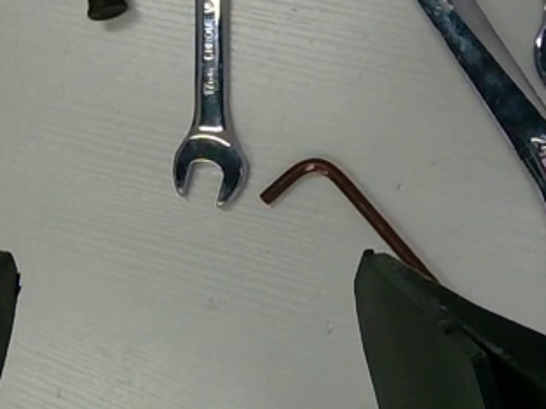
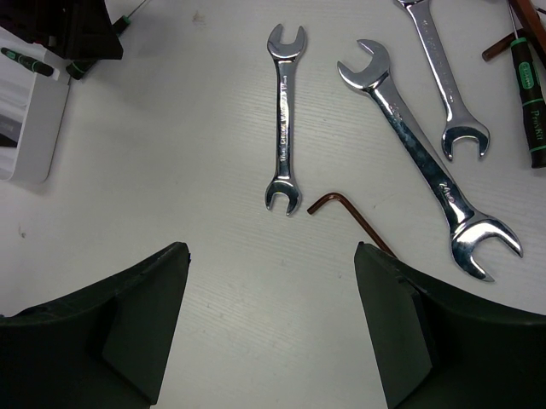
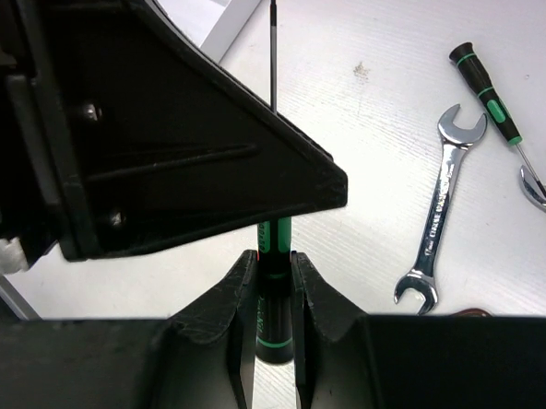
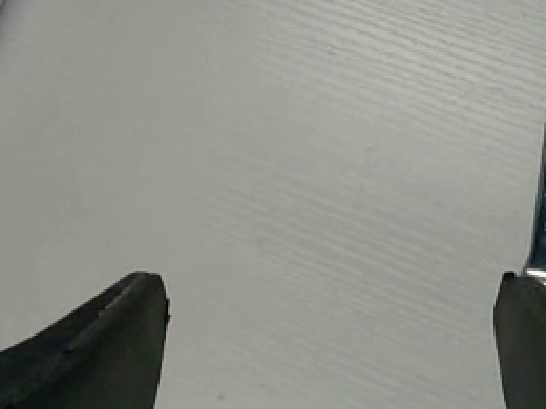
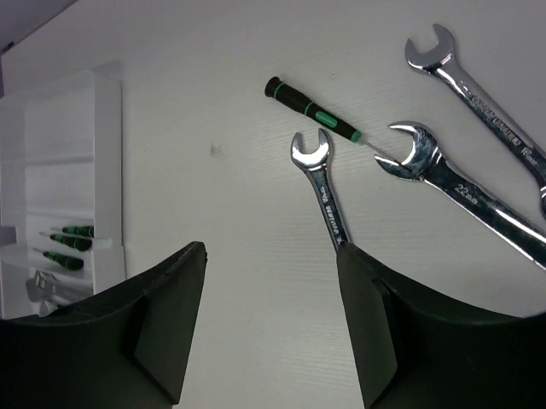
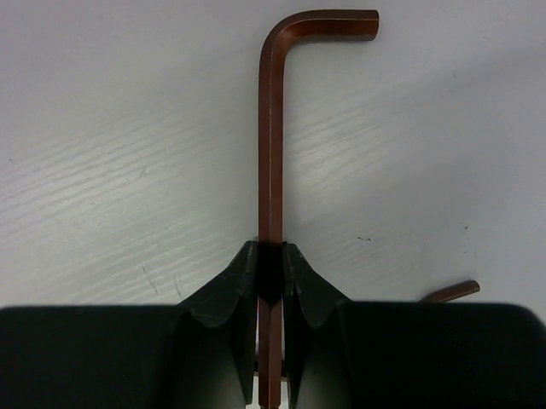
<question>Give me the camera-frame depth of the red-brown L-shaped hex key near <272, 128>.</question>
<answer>13.8 centimeters</answer>
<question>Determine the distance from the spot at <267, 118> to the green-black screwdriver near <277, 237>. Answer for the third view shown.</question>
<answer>4.8 centimeters</answer>
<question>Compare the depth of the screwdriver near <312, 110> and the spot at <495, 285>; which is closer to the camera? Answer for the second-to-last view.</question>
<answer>the spot at <495, 285></answer>
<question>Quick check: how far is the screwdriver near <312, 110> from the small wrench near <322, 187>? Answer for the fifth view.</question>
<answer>6.5 centimeters</answer>
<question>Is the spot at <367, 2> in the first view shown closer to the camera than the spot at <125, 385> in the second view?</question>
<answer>no</answer>
